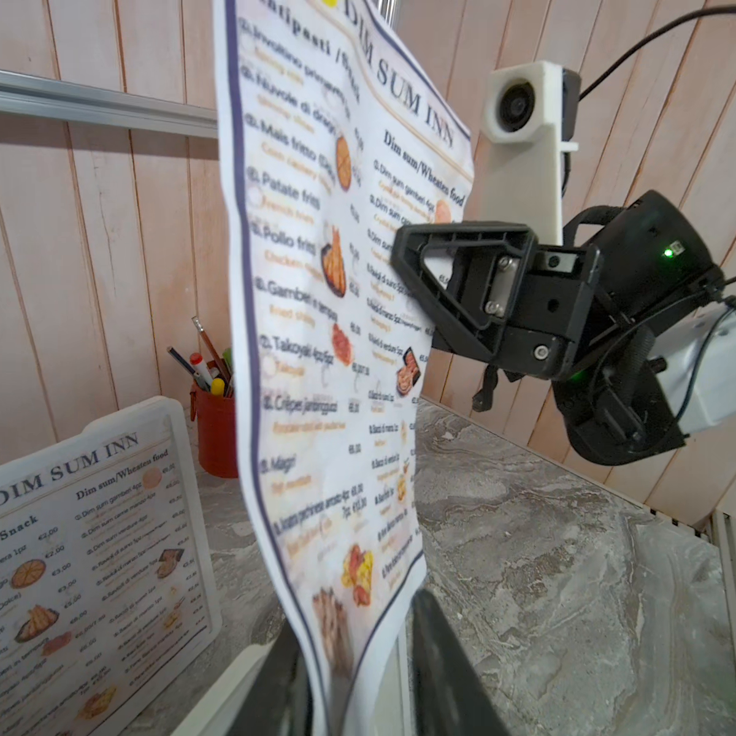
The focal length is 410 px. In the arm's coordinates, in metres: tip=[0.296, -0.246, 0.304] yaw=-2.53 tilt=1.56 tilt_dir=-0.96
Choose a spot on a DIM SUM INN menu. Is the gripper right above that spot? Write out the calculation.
DIM SUM INN menu: at (344, 141)
Spot straight below the gripper: (363, 616)
Gap right in the picture ≈ -0.017 m
Gap up in the picture ≈ 0.082 m
Picture right, in the arm's axes = (cos(yaw), sin(yaw)) = (cos(-2.53), sin(-2.53)) = (-0.819, -0.574)
Picture up, in the arm's axes = (-sin(yaw), cos(yaw)) = (0.574, -0.819)
Move = gap right * picture right + gap up * picture up = -0.017 * (-0.819, -0.574) + 0.082 * (0.574, -0.819) = (0.061, -0.057) m
Goal = tip + move = (0.296, -0.246) + (0.061, -0.057) = (0.357, -0.303) m
Distance to move = sqrt(0.061^2 + (-0.057)^2) = 0.083 m
Lined up (within 0.02 m)? 0.083 >= 0.02, so no
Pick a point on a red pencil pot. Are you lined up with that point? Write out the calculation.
Red pencil pot: at (205, 405)
Spot straight below the gripper: (363, 616)
Gap right in the picture ≈ -0.165 m
Gap up in the picture ≈ 0.354 m
Picture right, in the arm's axes = (cos(yaw), sin(yaw)) = (cos(-2.53), sin(-2.53)) = (-0.819, -0.574)
Picture up, in the arm's axes = (-sin(yaw), cos(yaw)) = (0.574, -0.819)
Move = gap right * picture right + gap up * picture up = -0.165 * (-0.819, -0.574) + 0.354 * (0.574, -0.819) = (0.338, -0.195) m
Goal = tip + move = (0.296, -0.246) + (0.338, -0.195) = (0.634, -0.441) m
Distance to move = sqrt(0.338^2 + (-0.195)^2) = 0.390 m
Lined up (within 0.02 m)? 0.390 >= 0.02, so no
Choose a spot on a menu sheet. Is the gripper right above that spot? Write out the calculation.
Menu sheet: at (49, 581)
Spot straight below the gripper: (363, 616)
Gap right in the picture ≈ -0.169 m
Gap up in the picture ≈ 0.102 m
Picture right, in the arm's axes = (cos(yaw), sin(yaw)) = (cos(-2.53), sin(-2.53)) = (-0.819, -0.574)
Picture up, in the arm's axes = (-sin(yaw), cos(yaw)) = (0.574, -0.819)
Move = gap right * picture right + gap up * picture up = -0.169 * (-0.819, -0.574) + 0.102 * (0.574, -0.819) = (0.197, 0.013) m
Goal = tip + move = (0.296, -0.246) + (0.197, 0.013) = (0.493, -0.233) m
Distance to move = sqrt(0.197^2 + 0.013^2) = 0.197 m
Lined up (within 0.02 m)? 0.197 >= 0.02, so no
